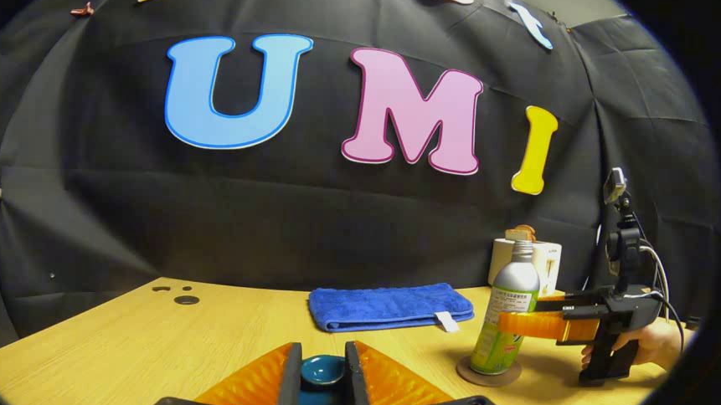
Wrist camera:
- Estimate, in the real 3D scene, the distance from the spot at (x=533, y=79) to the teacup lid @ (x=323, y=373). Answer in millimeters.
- 1118 mm.
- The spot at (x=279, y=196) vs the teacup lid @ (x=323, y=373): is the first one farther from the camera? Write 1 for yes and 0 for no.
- 1
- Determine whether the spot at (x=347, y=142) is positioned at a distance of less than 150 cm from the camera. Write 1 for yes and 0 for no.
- 1
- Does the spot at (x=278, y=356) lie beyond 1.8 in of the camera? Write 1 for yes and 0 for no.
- 1
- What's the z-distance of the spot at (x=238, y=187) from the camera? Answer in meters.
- 0.557 m.
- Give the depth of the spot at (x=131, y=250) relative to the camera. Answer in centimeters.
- 49.0 cm.
